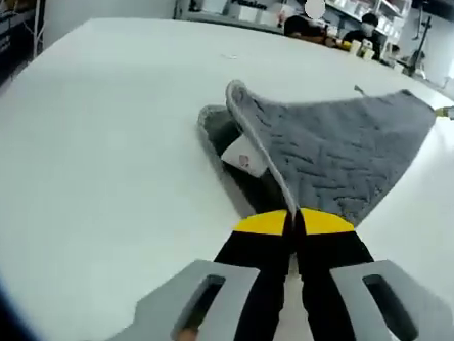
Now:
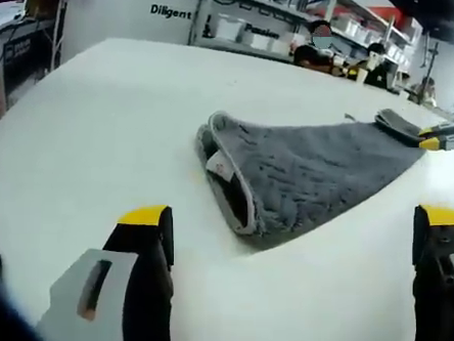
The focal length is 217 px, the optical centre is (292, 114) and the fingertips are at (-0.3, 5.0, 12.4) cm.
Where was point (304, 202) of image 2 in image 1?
[344, 198]
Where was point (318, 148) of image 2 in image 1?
[339, 130]
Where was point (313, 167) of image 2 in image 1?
[341, 153]
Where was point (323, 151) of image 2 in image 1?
[345, 132]
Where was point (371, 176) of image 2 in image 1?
[396, 159]
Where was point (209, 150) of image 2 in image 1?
[221, 137]
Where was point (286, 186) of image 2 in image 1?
[318, 179]
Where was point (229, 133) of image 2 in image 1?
[246, 111]
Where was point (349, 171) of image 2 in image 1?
[374, 154]
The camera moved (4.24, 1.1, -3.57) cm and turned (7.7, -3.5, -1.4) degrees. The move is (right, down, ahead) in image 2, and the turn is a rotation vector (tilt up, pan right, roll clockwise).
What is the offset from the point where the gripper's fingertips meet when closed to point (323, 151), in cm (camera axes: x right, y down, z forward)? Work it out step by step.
Same point in image 1: (345, 132)
Lens distortion: small
Corrected for the turn = (345, 132) rotated by (-7.7, 3.5, 1.4) degrees = (360, 164)
Disparity in x = 360 - 323 = 37 px
Pixels from centre = 360 - 292 = 68 px
Depth = (focal length * move right - pixels from centre * move ahead) / disparity = (217 * 4.24 - 68 * (-3.57)) / 37 = (920.08 - (-242.76)) / 37 = 1162.84 / 37 = 31.4 cm
Right of the camera = (x - centre x) * depth / focal length = (323 - 292) * 31.4 / 217 = 4.5 cm
Down from the camera = (y - centre y) * depth / focal length = (151 - 114) * 31.4 / 217 = 5.4 cm
Offset = (right, down, depth) - fingertips = (4.5, 5.4, 31.4) - (-0.3, 5.0, 12.4) = (4.8, 0.4, 19.0) cm
Is that point where the fingertips would close? no
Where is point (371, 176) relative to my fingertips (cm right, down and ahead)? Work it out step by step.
Same point in image 1: (396, 159)
Lens distortion: too large to triangulate
Estimated depth ≈ 27.8 cm
Right of the camera ≈ 11.0 cm
Down from the camera ≈ 8.6 cm
Offset = (right, down, depth) - fingertips = (11.0, 8.6, 27.8) - (-0.3, 5.0, 12.4) = (11.3, 3.6, 15.4) cm
Is that point where the fingertips would close? no
